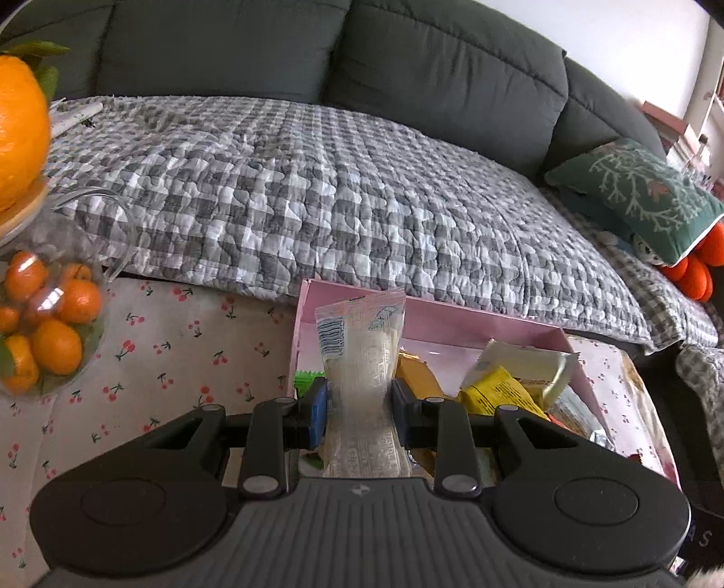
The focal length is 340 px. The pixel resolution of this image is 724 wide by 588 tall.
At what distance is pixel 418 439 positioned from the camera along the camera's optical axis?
0.099 metres

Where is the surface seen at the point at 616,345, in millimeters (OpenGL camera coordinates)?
(375, -56, -382)

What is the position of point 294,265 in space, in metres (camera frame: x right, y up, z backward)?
(-0.050, 0.032, -0.258)

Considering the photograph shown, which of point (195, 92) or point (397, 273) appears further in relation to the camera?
point (195, 92)

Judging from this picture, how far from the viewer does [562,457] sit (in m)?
0.062

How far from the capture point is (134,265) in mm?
229

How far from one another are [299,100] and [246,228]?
1.644 feet

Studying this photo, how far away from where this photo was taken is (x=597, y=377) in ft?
1.051

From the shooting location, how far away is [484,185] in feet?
1.678

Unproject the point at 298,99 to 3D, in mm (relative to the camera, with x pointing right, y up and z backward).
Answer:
(-124, 428, -591)

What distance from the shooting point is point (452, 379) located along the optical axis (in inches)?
10.40

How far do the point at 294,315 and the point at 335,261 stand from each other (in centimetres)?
5.4

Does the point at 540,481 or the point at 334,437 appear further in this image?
the point at 334,437

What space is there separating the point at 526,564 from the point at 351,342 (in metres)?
0.120

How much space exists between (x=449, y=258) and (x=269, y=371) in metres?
0.182

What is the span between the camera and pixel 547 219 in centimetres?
47.6

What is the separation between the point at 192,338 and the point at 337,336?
134mm

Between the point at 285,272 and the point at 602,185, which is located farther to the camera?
the point at 602,185

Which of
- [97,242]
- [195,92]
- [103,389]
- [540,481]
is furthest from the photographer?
[195,92]

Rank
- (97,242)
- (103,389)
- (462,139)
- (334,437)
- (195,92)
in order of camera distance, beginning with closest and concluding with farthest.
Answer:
(334,437) < (103,389) < (97,242) < (195,92) < (462,139)

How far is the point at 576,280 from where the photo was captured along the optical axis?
35.5 cm

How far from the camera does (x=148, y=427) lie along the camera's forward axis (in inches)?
6.82

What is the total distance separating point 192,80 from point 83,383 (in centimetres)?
64.1
